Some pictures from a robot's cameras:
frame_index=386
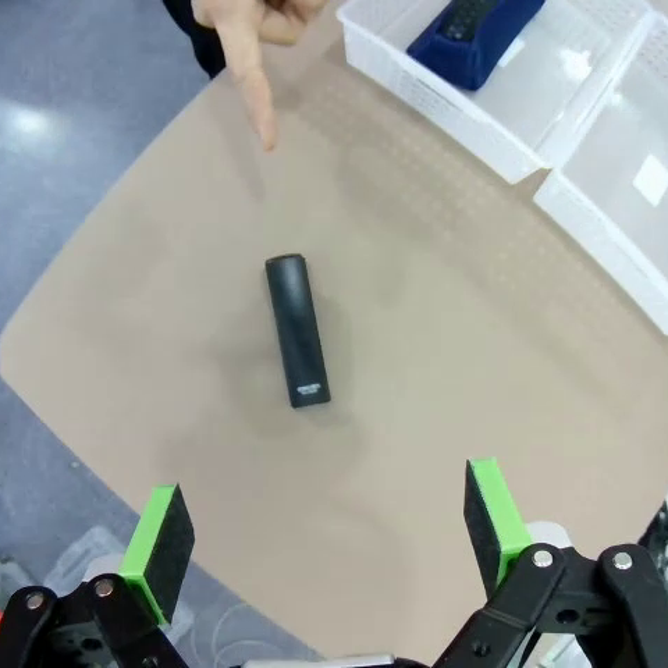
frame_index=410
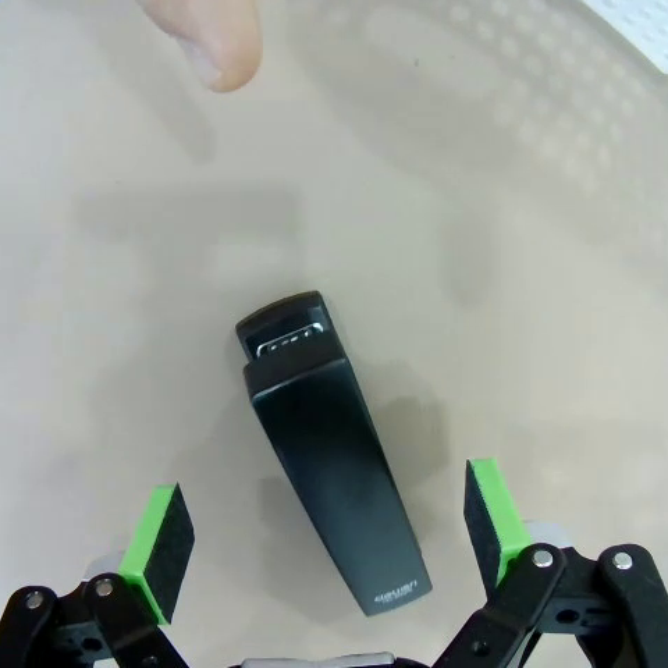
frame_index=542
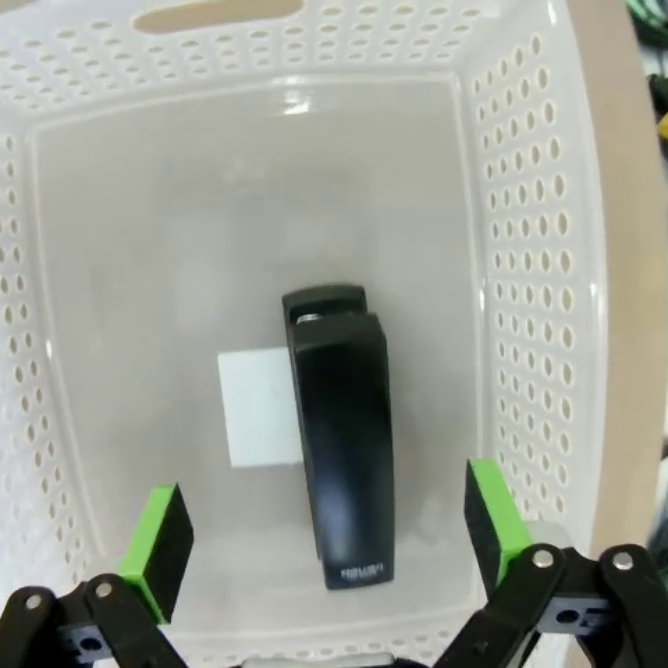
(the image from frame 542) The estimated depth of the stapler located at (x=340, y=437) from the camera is 15.4 centimeters.
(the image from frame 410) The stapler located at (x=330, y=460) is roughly 2.6 centimeters across.
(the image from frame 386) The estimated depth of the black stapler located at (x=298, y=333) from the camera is 35.8 centimeters.
